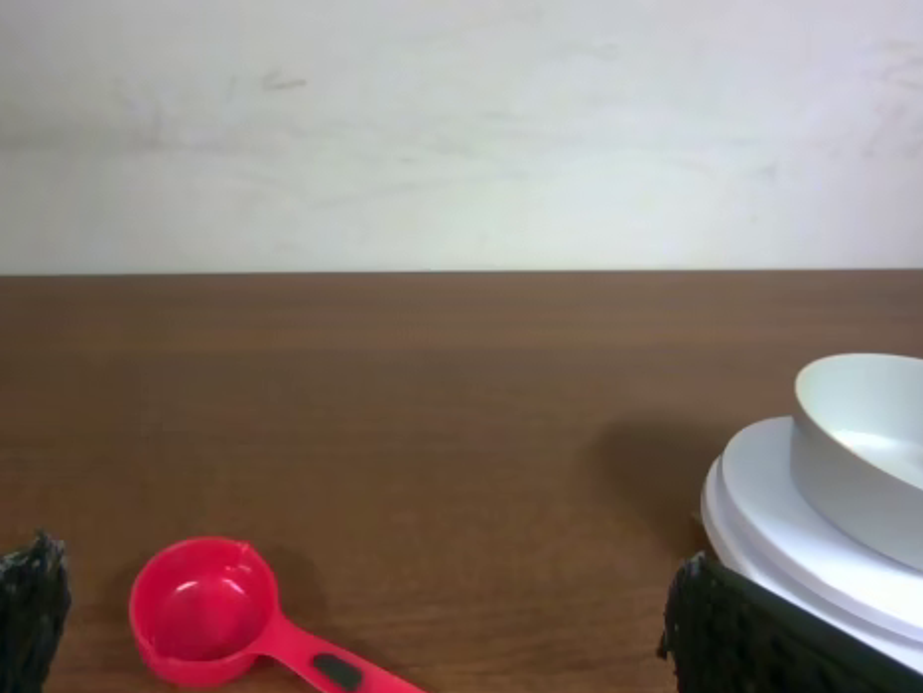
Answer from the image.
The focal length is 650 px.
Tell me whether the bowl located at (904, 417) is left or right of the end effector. right
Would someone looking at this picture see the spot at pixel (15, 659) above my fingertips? no
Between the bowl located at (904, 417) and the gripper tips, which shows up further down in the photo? the gripper tips
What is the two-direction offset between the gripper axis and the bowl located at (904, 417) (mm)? right by 268 millimetres, down by 98 millimetres
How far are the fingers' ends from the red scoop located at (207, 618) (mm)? 213 millimetres
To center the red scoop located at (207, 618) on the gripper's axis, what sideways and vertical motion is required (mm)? left by 74 millimetres, down by 152 millimetres
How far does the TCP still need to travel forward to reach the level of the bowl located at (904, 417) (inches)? 8.2 inches
